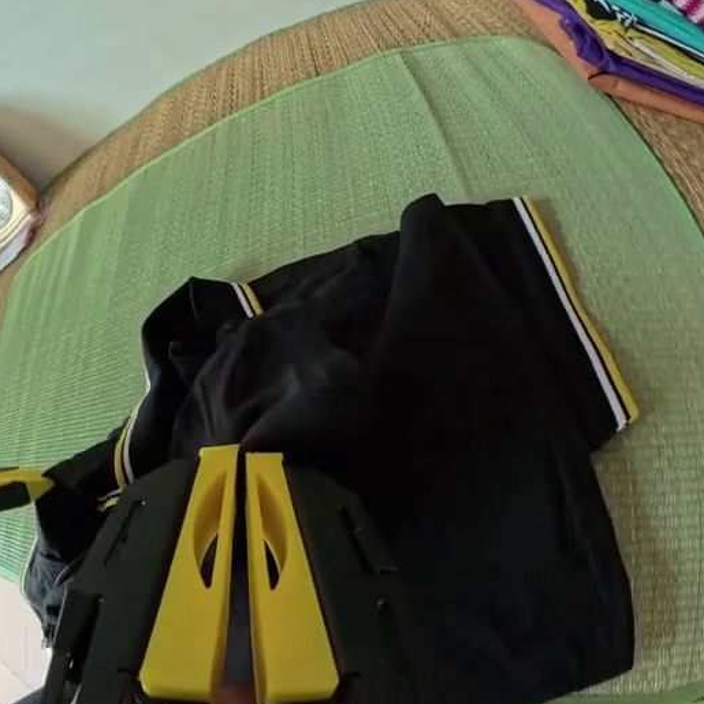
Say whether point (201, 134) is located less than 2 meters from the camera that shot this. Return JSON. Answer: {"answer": true}
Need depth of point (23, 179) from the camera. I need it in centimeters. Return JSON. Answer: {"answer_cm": 96.6}
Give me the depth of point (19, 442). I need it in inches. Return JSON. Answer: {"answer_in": 24.7}
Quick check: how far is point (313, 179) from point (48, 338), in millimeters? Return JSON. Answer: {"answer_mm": 691}
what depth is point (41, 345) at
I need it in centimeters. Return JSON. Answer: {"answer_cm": 72.3}
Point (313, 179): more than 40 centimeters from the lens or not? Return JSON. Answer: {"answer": true}
